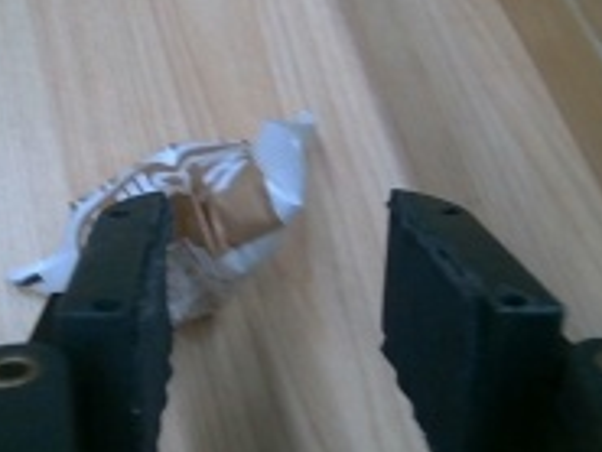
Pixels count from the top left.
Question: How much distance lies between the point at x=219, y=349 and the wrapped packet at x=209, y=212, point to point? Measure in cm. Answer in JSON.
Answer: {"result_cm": 4}

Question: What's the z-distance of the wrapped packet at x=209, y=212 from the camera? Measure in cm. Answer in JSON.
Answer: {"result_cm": 10}

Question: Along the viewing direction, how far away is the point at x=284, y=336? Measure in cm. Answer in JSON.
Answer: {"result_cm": 13}

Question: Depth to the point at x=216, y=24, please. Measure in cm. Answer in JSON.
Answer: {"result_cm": 16}

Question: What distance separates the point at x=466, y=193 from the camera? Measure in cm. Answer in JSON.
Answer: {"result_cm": 14}

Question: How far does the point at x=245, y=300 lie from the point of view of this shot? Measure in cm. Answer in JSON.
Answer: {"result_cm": 13}

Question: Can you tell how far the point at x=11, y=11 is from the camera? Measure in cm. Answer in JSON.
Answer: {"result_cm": 16}

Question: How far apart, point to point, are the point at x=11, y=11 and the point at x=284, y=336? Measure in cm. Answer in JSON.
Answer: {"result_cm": 10}

